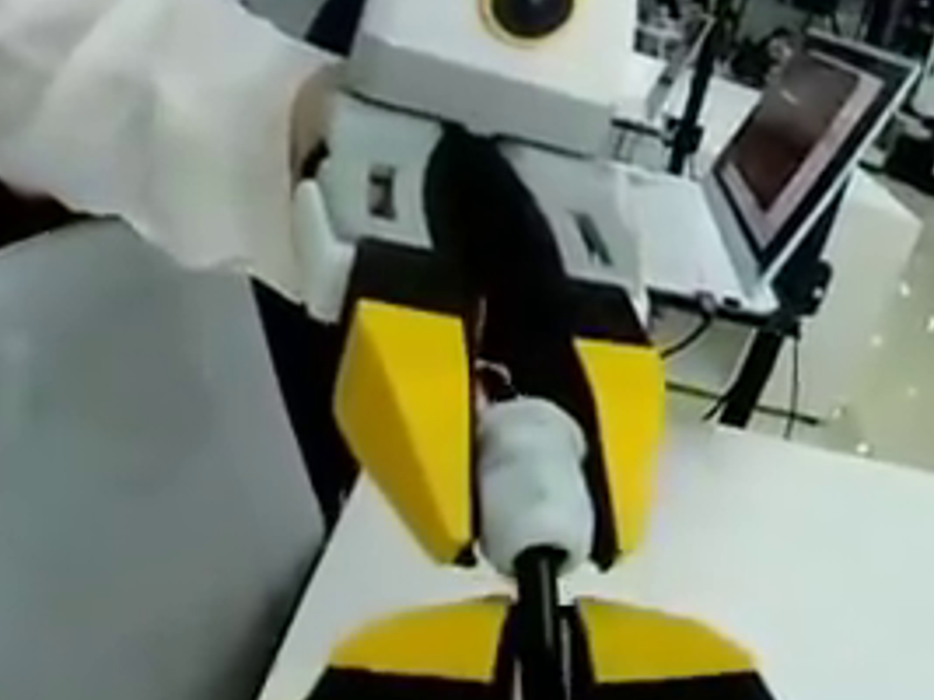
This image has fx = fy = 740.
breadth of the gland - 1.9cm.
